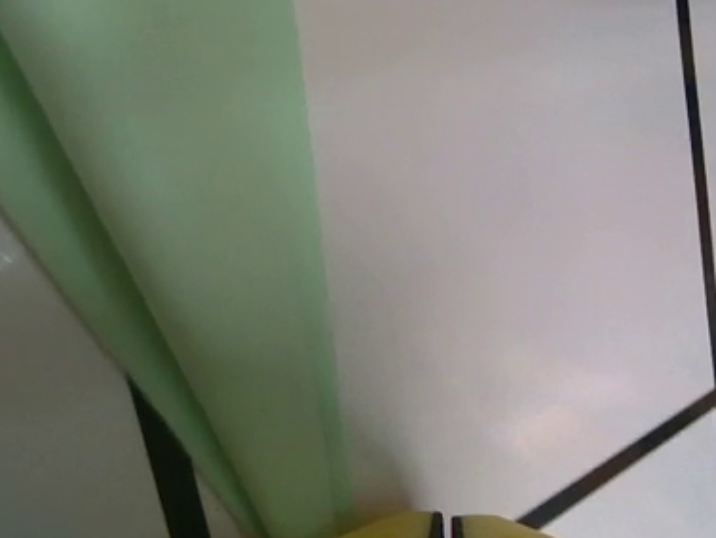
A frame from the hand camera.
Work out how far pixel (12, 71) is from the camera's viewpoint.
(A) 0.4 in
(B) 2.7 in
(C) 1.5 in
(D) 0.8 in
B
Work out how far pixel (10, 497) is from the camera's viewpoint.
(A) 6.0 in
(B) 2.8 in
B
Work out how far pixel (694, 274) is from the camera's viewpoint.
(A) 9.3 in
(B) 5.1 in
B
